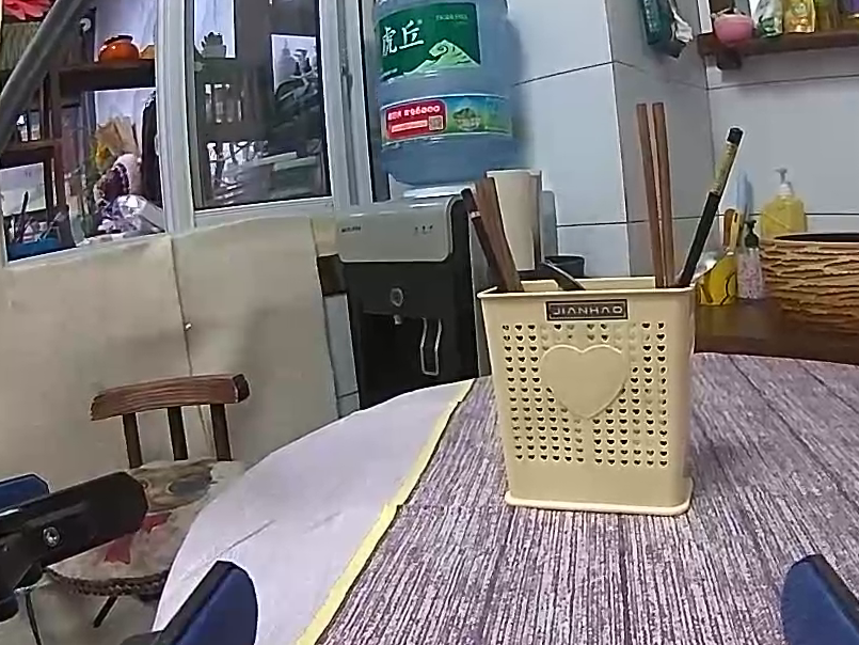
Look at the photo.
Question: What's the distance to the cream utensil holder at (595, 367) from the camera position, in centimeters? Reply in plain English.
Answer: From where the picture was taken, the cream utensil holder at (595, 367) is about 41.7 cm away.

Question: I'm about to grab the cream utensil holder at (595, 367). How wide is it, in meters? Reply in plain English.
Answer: The cream utensil holder at (595, 367) is roughly 0.129 m across.

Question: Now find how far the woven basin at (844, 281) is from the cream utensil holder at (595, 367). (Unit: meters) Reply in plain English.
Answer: A straight line from the cream utensil holder at (595, 367) to the woven basin at (844, 281) would be 0.642 m long.

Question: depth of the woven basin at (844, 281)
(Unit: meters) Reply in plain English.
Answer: The distance between the lens and the woven basin at (844, 281) is 0.874 m.

